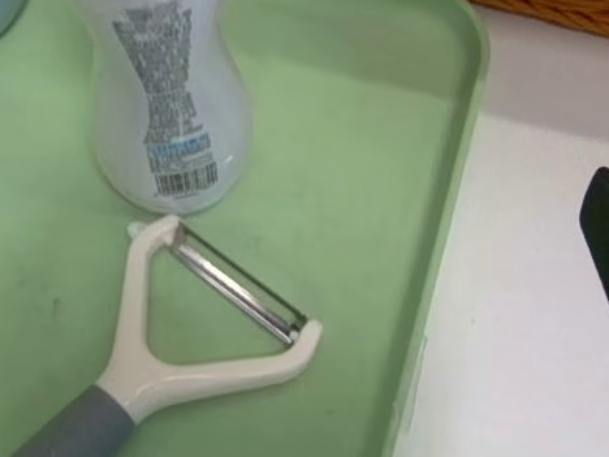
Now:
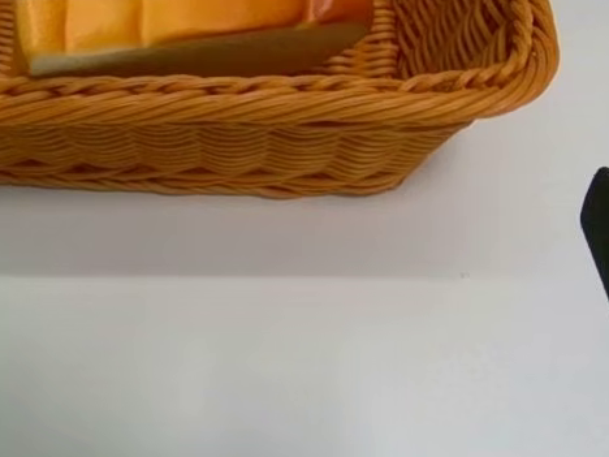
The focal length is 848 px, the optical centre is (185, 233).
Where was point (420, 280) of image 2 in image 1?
out of view
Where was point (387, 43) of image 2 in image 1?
out of view
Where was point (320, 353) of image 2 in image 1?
out of view
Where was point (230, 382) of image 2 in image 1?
out of view
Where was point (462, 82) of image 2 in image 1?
out of view
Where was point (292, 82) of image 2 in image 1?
out of view
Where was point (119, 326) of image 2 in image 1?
out of view
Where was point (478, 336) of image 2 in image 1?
out of view
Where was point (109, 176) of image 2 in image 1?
out of view
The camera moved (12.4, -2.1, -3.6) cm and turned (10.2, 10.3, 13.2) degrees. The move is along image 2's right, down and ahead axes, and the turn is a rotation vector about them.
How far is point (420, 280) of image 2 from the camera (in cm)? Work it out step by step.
Match in image 1: out of view, so can't triangulate
Depth by eye ≈ 33.1 cm
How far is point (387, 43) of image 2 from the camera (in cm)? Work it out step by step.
Match in image 1: out of view, so can't triangulate
Depth by eye ≈ 39.3 cm
